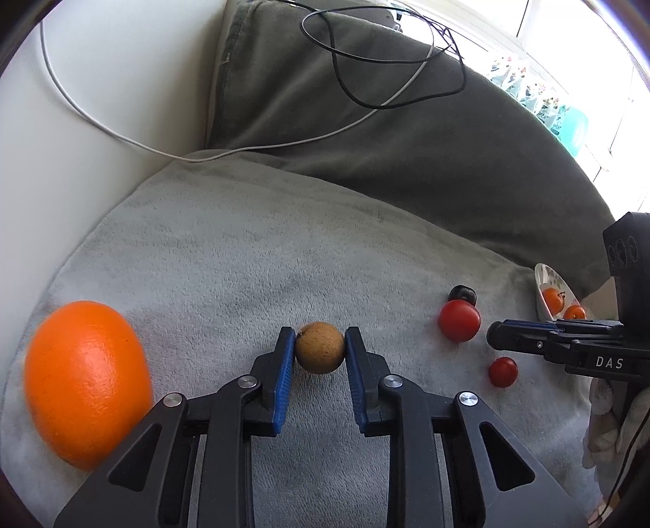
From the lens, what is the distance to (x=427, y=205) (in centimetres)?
29.0

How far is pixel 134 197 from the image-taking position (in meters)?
0.17

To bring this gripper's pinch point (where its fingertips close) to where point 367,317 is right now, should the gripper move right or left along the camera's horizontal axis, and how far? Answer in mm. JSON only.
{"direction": "right", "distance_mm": 31}

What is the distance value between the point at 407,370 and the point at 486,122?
0.27 meters

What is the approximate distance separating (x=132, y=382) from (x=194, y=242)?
0.11 metres

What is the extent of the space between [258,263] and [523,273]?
34.6cm

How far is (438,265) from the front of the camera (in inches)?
8.63

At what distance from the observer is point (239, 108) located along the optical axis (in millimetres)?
234

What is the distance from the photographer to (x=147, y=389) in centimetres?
7.6

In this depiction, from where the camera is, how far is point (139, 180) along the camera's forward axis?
0.592 ft

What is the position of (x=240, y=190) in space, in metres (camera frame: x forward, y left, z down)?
(0.209, 0.072, -0.072)

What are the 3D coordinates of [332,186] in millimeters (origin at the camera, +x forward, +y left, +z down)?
(253, -13, -88)

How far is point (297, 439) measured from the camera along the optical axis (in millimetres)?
99

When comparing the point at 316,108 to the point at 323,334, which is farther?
the point at 316,108

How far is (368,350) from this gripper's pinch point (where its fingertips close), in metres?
0.04

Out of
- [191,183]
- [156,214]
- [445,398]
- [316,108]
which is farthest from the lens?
[316,108]

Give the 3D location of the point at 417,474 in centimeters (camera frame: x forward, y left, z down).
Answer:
(4.1, -2.3, 4.9)

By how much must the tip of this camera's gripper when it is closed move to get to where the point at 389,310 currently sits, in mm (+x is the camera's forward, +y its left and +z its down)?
(38, -48, -7)

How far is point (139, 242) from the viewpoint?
0.14 meters

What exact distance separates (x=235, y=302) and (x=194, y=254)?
0.155 feet

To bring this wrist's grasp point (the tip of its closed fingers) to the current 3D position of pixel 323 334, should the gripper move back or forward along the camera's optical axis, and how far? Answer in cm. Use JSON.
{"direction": "back", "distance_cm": 1.9}

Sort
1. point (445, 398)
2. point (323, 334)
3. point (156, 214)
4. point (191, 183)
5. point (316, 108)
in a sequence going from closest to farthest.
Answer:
1. point (445, 398)
2. point (323, 334)
3. point (156, 214)
4. point (191, 183)
5. point (316, 108)

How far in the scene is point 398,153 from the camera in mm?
250

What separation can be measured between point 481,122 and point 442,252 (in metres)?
0.16

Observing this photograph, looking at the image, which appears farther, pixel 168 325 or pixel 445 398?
pixel 168 325

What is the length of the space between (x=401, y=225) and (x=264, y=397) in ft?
0.70

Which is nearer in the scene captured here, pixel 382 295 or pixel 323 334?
pixel 323 334
